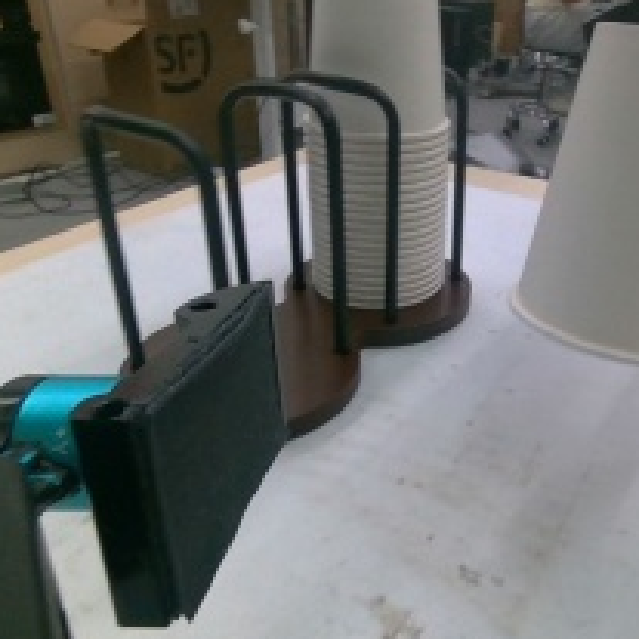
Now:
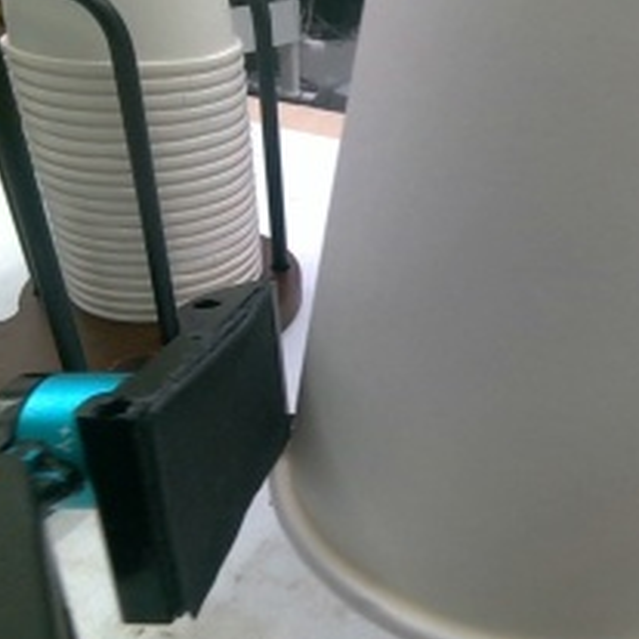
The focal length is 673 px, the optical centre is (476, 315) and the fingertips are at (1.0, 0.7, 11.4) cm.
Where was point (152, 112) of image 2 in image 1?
[400, 166]
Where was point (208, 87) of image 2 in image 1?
[429, 151]
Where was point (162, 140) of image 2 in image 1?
[401, 184]
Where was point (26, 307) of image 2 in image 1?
[289, 296]
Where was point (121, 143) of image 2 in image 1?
[381, 185]
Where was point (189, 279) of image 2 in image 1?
[406, 279]
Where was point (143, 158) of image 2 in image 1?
[394, 196]
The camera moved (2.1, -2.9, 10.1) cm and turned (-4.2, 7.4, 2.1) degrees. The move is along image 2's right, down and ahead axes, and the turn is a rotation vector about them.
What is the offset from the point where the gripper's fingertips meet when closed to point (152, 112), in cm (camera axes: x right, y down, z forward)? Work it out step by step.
In image 1: (400, 166)
Lens distortion: small
With the camera's turn undone = (400, 166) rotated by (4.2, -7.4, -2.1) degrees = (301, 114)
Parallax in x = 301 − 152 = 149 px
Pixels from centre = 301 − 476 = -175 px
Depth = (focal length × move right − pixels from centre × move ahead) ÷ parallax = (673 × 2.1 − (-175) × 10.1) ÷ 149 = (1413.3 − (-1767.5)) ÷ 149 = 3180.8 ÷ 149 = 21.3 cm
Right of the camera = (x − centre x) × depth ÷ focal length = (152 − 476) × 21.3 ÷ 673 = -10.3 cm
Down from the camera = (y − centre y) × depth ÷ focal length = (112 − 315) × 21.3 ÷ 673 = -6.4 cm
From the fingertips = (right, down, depth) − fingertips = (-10.3, -6.4, 21.3) − (1.0, 0.7, 11.4) = (-11.3, -7.1, 9.9) cm
Between the fingers? no
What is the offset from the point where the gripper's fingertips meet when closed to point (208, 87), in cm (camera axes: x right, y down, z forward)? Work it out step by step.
In image 1: (429, 151)
Lens distortion: small
With the camera's turn undone = (429, 151) rotated by (4.2, -7.4, -2.1) degrees = (331, 98)
Parallax in x = 331 − 208 = 123 px
Pixels from centre = 331 − 476 = -145 px
Depth = (focal length × move right − pixels from centre × move ahead) ÷ parallax = (673 × 2.1 − (-145) × 10.1) ÷ 123 = (1413.3 − (-1464.5)) ÷ 123 = 2877.8 ÷ 123 = 23.4 cm
Right of the camera = (x − centre x) × depth ÷ focal length = (208 − 476) × 23.4 ÷ 673 = -9.3 cm
Down from the camera = (y − centre y) × depth ÷ focal length = (87 − 315) × 23.4 ÷ 673 = -7.9 cm
From the fingertips = (right, down, depth) − fingertips = (-9.3, -7.9, 23.4) − (1.0, 0.7, 11.4) = (-10.3, -8.6, 12.0) cm
Between the fingers? no
